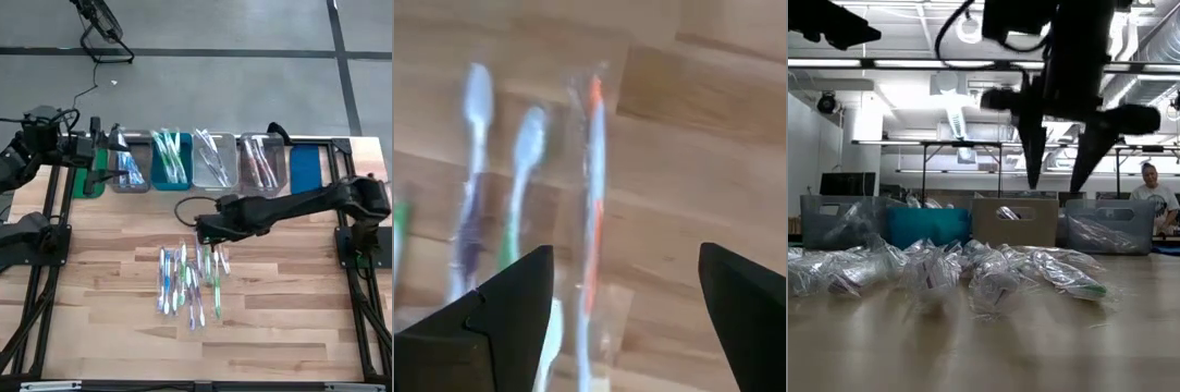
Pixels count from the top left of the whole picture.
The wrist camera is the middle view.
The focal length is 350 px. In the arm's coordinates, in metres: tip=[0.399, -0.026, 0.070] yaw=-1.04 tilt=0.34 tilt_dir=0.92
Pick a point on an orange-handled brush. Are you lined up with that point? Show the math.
Orange-handled brush: pixel (591, 207)
Going straight down, the gripper lands at: (639, 225)
Gap right in the image ≈ -0.024 m
Gap up in the image ≈ 0.010 m
Image right, in the arm's axes = (cos(yaw), sin(yaw)) = (cos(-1.04), sin(-1.04)) = (0.506, -0.862)
Image up, in the arm's axes = (-sin(yaw), cos(yaw)) = (0.862, 0.506)
Move = gap right · image right + gap up · image up = -0.024 · (0.506, -0.862) + 0.010 · (0.862, 0.506) = (-0.004, 0.026) m
Target = tip + move = (0.399, -0.026) + (-0.004, 0.026) = (0.395, 0.000) m
Length of the move = √((-0.004)² + 0.026²) = 0.026 m
Lined up (within 0.02 m)? 0.026 ≥ 0.02, so no
